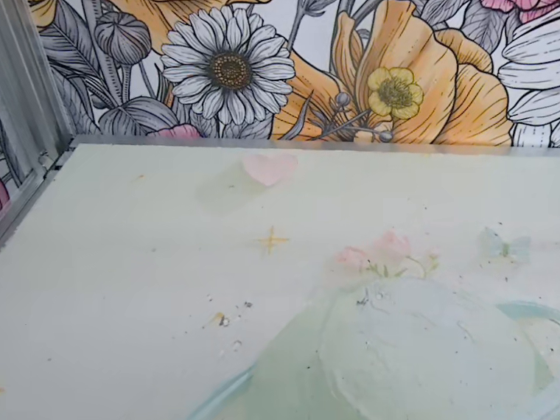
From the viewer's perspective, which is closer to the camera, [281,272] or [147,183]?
[281,272]

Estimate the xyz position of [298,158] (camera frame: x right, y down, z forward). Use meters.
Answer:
(0.021, -0.049, 0.501)

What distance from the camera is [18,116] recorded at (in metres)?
0.54

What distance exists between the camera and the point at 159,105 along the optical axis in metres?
0.56

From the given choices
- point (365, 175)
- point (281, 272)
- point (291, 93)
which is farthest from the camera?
point (291, 93)

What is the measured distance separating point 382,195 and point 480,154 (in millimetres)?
144

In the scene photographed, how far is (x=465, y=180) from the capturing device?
1.494 feet

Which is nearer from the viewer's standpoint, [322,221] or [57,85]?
[322,221]

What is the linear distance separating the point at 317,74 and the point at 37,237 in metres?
0.28

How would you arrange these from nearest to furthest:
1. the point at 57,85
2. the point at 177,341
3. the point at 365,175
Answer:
the point at 177,341
the point at 365,175
the point at 57,85

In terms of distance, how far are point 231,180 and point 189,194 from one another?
0.04 meters

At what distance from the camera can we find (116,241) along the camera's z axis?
43.6cm

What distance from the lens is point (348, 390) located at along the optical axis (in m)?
0.32

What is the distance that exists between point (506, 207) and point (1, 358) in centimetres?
38.8

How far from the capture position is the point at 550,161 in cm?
46.7

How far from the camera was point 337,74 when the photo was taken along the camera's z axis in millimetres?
502

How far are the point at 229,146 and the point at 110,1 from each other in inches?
6.43

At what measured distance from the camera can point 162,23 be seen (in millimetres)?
500

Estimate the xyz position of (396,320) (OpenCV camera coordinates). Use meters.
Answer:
(0.084, 0.073, 0.348)

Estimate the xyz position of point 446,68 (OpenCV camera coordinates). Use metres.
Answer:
(0.169, -0.136, 0.476)

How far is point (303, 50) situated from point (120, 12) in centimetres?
17.1

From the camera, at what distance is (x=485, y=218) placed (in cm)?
41.4

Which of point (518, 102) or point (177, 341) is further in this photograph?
point (518, 102)
